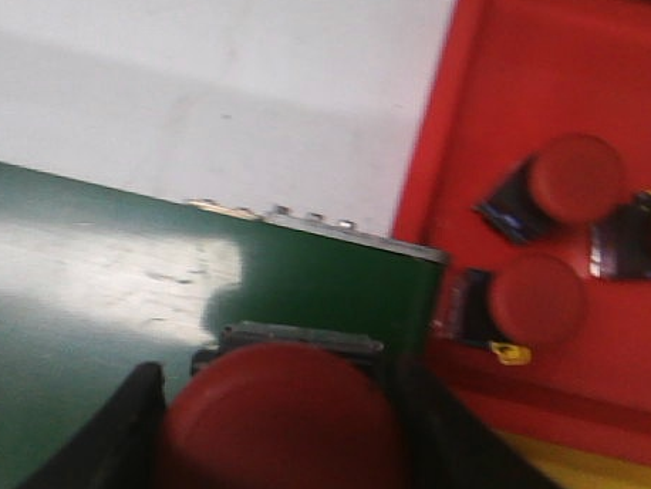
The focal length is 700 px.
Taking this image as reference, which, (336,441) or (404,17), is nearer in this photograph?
(336,441)

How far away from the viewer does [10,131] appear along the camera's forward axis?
34.3 cm

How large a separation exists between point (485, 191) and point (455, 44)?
7.4 centimetres

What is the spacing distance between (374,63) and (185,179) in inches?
4.58

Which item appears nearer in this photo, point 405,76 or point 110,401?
point 110,401

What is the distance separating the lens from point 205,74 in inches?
14.10

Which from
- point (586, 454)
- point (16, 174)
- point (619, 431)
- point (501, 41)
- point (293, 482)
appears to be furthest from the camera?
point (501, 41)

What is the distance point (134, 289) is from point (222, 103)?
126 millimetres

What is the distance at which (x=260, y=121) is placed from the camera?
35.8cm

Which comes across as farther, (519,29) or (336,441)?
(519,29)

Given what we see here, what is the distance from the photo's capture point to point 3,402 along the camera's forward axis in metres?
0.264

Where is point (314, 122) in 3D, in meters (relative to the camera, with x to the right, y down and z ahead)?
(-0.006, -0.063, 0.361)

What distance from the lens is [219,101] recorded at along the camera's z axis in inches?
14.07

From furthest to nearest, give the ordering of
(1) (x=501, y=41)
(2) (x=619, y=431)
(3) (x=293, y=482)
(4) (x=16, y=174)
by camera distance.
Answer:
(1) (x=501, y=41) > (2) (x=619, y=431) > (4) (x=16, y=174) > (3) (x=293, y=482)

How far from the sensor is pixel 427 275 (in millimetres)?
287

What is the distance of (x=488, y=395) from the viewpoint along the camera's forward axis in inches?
12.81

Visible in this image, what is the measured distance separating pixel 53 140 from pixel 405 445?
0.983 feet

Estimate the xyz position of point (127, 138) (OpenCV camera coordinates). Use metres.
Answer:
(-0.101, -0.054, 0.349)

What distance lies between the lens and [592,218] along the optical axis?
29.2 centimetres

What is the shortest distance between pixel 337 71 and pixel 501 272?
0.473 feet

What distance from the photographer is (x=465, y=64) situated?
1.125 feet

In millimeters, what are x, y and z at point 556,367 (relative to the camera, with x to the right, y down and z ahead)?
(112, 60, 355)

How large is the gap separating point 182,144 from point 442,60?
0.135 meters
